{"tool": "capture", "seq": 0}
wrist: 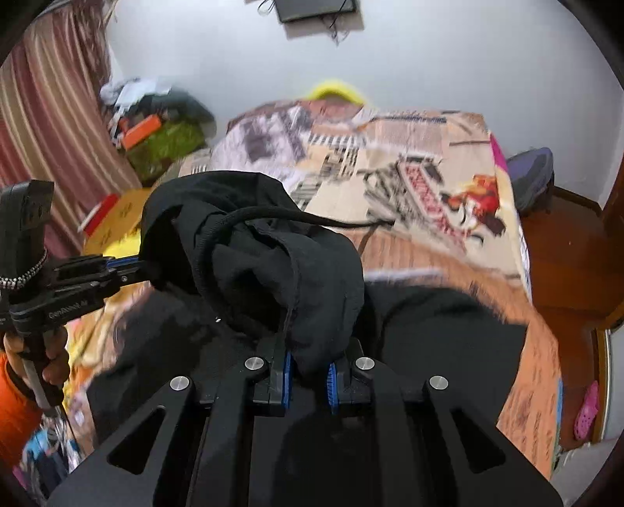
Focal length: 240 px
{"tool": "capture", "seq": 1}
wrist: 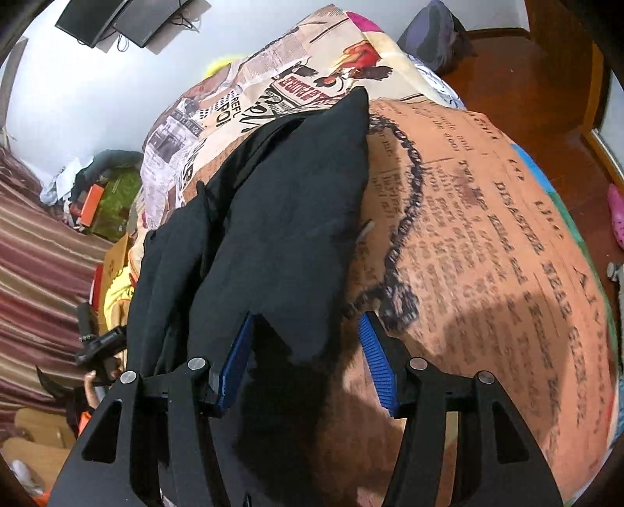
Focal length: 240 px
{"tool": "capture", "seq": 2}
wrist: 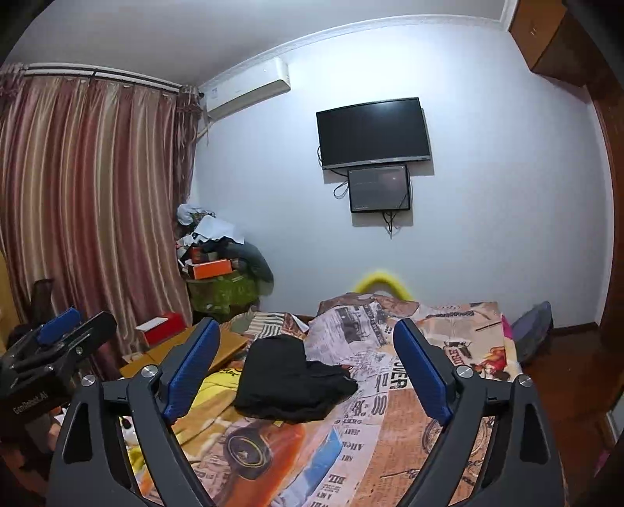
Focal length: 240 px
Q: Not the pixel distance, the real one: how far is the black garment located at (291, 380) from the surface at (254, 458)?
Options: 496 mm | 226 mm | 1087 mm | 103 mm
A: 226 mm
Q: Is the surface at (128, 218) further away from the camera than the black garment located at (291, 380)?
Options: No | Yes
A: Yes
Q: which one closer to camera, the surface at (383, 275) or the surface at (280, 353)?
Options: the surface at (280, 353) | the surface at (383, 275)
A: the surface at (280, 353)
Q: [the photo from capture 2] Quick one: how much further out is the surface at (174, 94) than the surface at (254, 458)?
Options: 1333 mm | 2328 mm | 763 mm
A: 1333 mm
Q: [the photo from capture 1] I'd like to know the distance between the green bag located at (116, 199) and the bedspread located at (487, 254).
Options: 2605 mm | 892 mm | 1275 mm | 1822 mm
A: 1822 mm
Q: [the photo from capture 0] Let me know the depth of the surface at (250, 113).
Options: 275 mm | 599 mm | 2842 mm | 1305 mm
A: 599 mm
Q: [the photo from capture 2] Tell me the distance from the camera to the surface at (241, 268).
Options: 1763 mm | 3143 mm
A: 1763 mm
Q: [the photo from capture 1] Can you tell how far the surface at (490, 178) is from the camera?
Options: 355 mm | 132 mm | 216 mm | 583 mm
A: 132 mm
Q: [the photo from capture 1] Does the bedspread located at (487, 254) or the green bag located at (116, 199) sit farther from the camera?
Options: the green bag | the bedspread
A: the green bag
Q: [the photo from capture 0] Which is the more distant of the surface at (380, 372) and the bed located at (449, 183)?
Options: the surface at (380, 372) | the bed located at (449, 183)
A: the bed located at (449, 183)
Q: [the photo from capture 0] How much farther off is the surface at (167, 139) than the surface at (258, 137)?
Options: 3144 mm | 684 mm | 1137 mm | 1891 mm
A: 684 mm
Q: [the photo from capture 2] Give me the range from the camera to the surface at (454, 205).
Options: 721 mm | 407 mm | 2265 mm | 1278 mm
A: 1278 mm
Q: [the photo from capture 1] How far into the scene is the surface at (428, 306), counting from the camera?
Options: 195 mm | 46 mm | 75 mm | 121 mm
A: 121 mm
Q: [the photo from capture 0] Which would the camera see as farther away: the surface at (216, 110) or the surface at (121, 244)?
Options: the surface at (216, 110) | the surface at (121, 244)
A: the surface at (216, 110)
